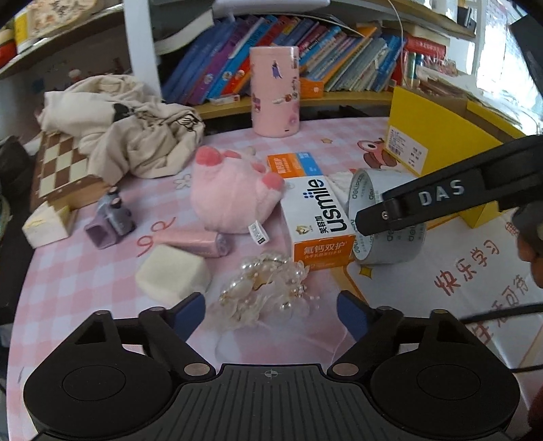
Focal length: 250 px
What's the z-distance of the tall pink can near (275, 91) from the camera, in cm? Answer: I'd estimate 36.9 centimetres.
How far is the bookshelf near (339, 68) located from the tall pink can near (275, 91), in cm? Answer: Roughly 28.3 centimetres in a straight line.
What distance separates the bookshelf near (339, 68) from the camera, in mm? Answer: It's 516 millimetres away.
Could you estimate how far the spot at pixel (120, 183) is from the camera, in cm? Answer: I'd estimate 34.2 centimetres.
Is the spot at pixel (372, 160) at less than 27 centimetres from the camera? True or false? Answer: False.
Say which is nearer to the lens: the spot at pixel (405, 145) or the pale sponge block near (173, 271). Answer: The pale sponge block near (173, 271) is nearer.
